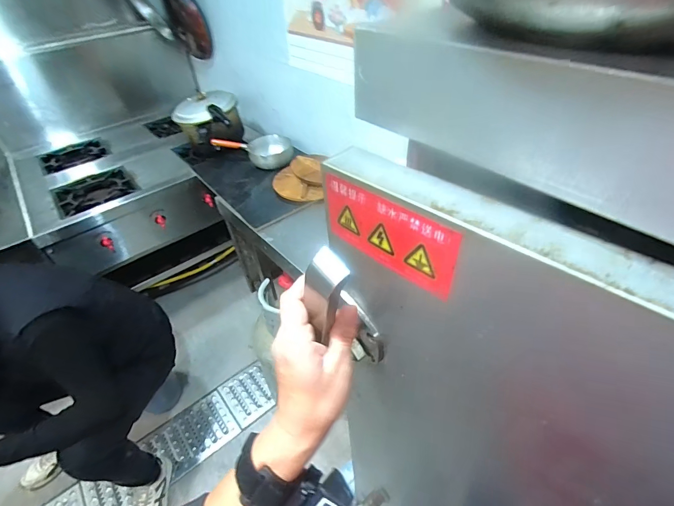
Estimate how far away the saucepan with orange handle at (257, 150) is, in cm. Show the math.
Endpoints: (211, 145), (288, 139)
True size ≈ 33.2 cm
Size in pixels = √((288 − 211)² + (145 − 139)²) = 77 px
Focal length ≈ 360 px
Depth = focal length × true size / size in pixels = 360 × 33.2 / 77 = 155.2 cm
